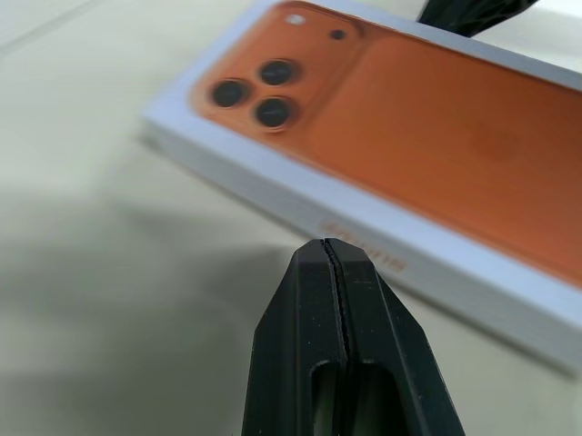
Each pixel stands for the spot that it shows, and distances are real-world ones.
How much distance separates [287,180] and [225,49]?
2.54 inches

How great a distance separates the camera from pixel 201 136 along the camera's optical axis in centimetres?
12.0

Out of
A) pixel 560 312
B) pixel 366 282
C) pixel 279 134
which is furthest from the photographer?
pixel 279 134

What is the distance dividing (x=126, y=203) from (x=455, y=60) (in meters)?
0.13

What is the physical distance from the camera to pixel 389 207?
0.10m

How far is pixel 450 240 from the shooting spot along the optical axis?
0.10m

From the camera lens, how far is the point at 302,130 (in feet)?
0.39

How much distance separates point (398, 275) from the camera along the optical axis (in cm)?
11.2

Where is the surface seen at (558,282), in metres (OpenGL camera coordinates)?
(0.069, -0.017, -0.092)

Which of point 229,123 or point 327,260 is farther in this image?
point 229,123

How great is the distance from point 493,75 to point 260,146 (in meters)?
0.09

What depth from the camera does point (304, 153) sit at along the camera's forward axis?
113 millimetres

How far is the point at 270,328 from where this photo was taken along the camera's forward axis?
0.07 m

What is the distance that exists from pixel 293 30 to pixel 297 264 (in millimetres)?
107

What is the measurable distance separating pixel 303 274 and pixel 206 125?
72mm

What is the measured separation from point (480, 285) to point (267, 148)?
7.4cm

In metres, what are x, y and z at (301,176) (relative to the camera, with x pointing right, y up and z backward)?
(0.003, 0.013, -0.110)

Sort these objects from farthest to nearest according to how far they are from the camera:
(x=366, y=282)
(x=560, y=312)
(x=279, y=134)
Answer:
(x=279, y=134)
(x=560, y=312)
(x=366, y=282)

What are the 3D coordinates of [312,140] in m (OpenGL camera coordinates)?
(0.007, 0.025, -0.116)

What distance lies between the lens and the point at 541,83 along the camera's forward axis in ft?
0.41

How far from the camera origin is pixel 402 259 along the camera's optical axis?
0.344 feet

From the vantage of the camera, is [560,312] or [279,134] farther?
[279,134]

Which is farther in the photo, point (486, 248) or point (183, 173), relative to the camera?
point (183, 173)
